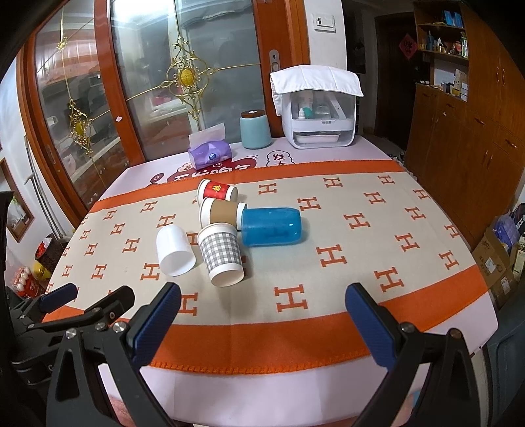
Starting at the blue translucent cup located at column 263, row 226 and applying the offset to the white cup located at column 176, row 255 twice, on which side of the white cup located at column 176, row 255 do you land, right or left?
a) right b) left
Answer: b
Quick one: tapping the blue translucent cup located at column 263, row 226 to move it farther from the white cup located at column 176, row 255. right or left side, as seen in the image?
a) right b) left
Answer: b
